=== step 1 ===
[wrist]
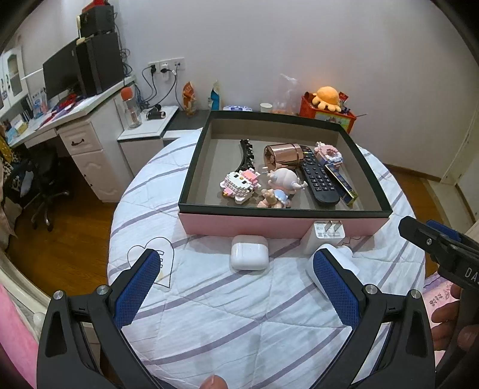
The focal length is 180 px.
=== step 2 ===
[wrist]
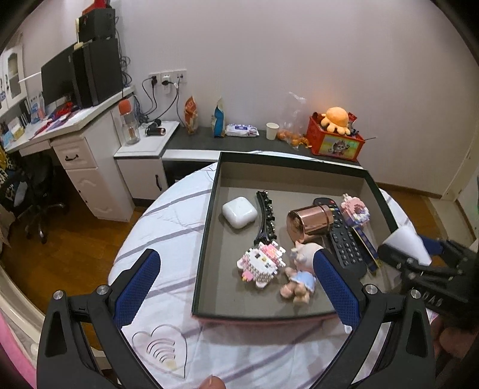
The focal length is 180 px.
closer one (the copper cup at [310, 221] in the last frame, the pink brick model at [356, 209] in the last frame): The copper cup.
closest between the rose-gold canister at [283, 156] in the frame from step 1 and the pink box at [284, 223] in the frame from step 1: The pink box.
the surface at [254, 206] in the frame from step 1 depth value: 26 cm.
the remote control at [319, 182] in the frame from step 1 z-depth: 26 cm.
